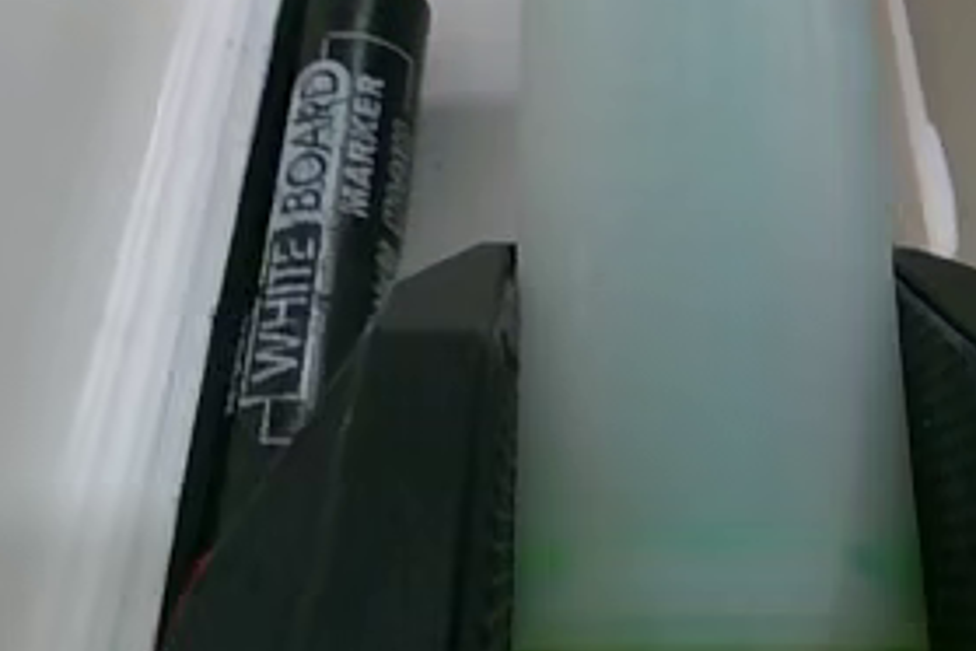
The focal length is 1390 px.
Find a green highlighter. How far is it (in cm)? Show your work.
Position in the image: (697, 376)
Endpoints: (522, 346), (897, 346)
Size in the image = 897 - 522 = 375 px
Physical size ≈ 2.4 cm
Distance = focal length * physical size / size in the image = 1390 * 2.4 / 375 = 8.9 cm
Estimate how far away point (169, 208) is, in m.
0.16
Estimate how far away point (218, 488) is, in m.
0.15
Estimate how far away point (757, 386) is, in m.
0.09
